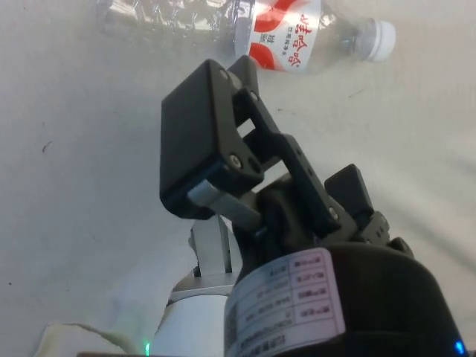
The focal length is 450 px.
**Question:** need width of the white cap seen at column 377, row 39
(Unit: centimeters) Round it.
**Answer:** 3

